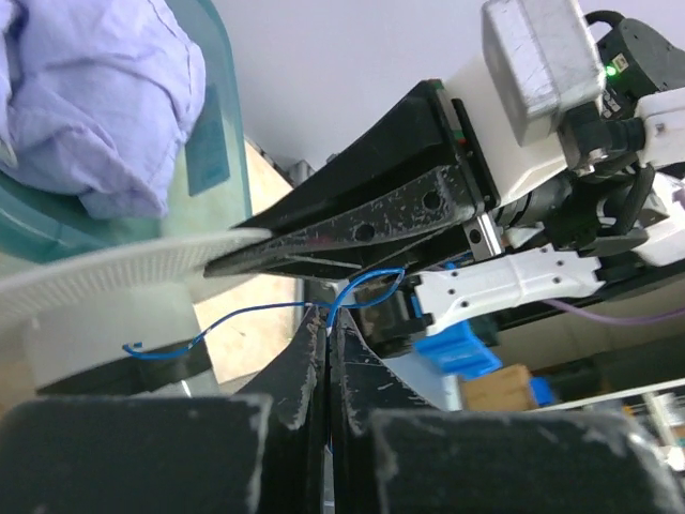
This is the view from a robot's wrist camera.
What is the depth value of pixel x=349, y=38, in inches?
~24.2 inches
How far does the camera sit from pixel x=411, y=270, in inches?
~9.6 inches
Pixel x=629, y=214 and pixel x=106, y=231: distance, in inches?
~14.7 inches
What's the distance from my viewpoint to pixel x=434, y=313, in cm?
~50.2 centimeters
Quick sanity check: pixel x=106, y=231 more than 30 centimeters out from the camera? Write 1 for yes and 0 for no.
1
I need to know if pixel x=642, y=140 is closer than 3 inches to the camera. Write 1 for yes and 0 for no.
0
